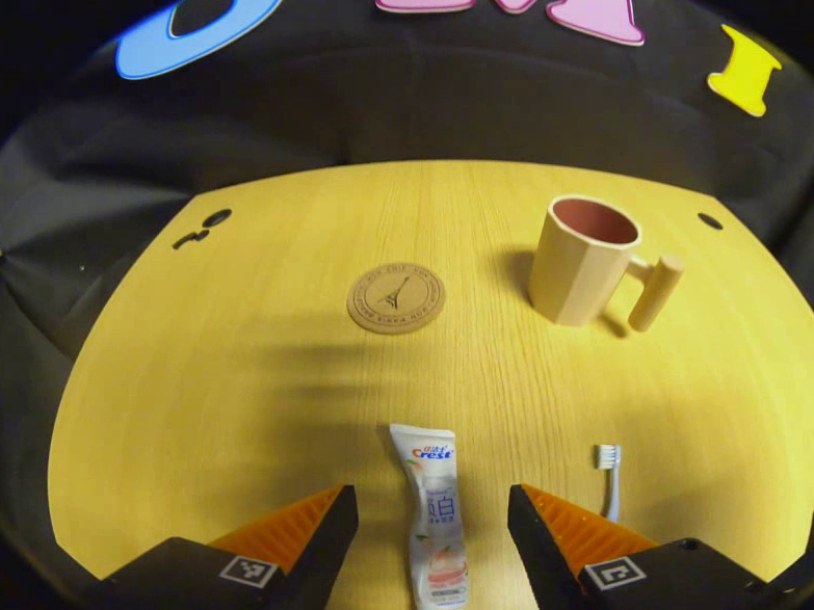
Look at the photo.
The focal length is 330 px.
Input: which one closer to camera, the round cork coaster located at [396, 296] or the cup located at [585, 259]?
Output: The cup.
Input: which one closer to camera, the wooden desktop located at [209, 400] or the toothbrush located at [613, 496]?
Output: The toothbrush.
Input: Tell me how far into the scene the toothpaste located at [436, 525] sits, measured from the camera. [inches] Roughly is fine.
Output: 7 in.
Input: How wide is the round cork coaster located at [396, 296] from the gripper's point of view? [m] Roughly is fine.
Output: 0.09 m.
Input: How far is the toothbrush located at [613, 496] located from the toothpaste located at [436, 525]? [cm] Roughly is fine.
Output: 13 cm.
